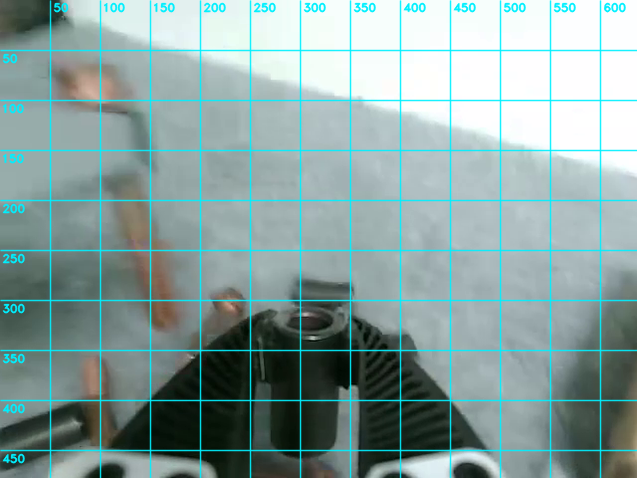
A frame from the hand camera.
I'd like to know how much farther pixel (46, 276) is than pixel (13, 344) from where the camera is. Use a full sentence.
Pixel (46, 276) is more remote from the camera than pixel (13, 344) by 3.6 cm.
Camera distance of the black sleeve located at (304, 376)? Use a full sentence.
The black sleeve located at (304, 376) lies at roughly 11.3 cm from the camera.
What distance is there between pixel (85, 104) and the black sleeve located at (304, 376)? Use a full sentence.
The 3D distance between pixel (85, 104) and the black sleeve located at (304, 376) comes to 8.2 cm.
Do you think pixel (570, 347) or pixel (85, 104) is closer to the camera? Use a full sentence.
Between pixel (85, 104) and pixel (570, 347), the nearer to the camera turns out to be pixel (85, 104).
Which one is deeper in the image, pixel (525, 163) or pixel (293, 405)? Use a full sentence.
Depth comparison of pixel (293, 405) and pixel (525, 163): the farther is pixel (525, 163).
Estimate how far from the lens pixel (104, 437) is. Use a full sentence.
The distance from the camera to pixel (104, 437) is 18.9 cm.
